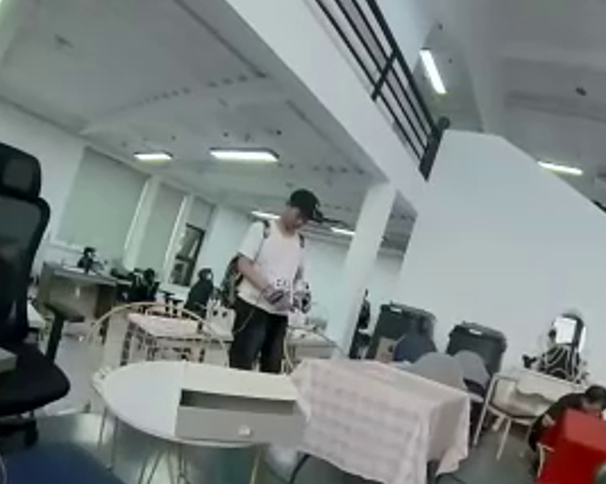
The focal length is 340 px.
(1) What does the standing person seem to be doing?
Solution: They seem to be looking down and handling something with both hands, though it isn't clear what.
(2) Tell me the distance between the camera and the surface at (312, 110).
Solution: 9.9ft or so.
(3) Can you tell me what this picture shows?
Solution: A tilted view of a large white room with tables and chairs, where a person in a black cap and white T-shirt stands looking down, with a railing visible above.
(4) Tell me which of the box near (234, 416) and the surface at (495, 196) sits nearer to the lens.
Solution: That would be the box near (234, 416).
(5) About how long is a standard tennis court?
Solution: A standard tennis court is about 23.8 metres (78 feet) long.
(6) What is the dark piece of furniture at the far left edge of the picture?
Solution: A black office chair
